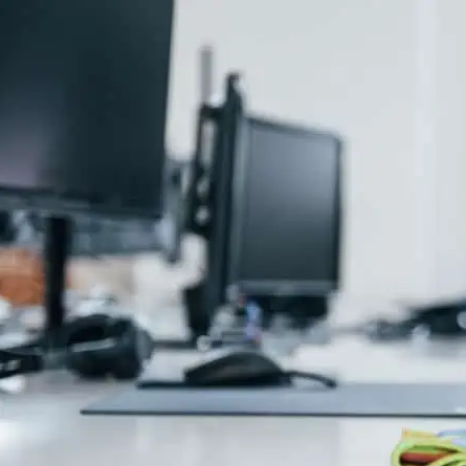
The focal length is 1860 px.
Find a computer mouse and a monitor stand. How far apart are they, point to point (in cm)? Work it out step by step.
Computer mouse: pixel (238, 371), depth ≈ 191.3 cm
Monitor stand: pixel (56, 280), depth ≈ 224.5 cm
Difference in the image plane ≈ 28.7 cm
Depth difference = 224.5 − 191.3 = 33.2 cm
Total distance = √(difference in the image plane² + depth difference²) = √(28.7² + 33.2²) = 43.9 cm
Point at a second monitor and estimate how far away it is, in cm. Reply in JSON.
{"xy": [286, 212], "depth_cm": 322.5}
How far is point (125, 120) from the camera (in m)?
2.18
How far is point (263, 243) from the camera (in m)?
3.13
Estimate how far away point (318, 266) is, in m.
3.43
